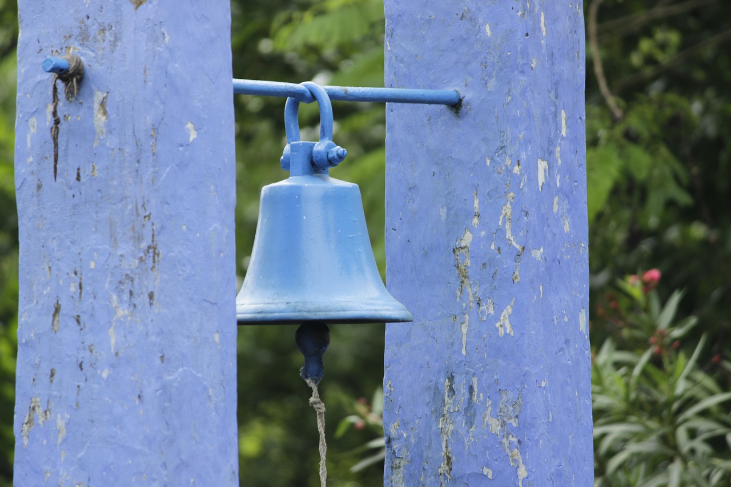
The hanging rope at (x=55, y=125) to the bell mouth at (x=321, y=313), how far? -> ~1.3 ft
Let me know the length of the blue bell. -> ~1.0 ft
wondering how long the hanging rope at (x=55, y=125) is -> ~0.4 ft
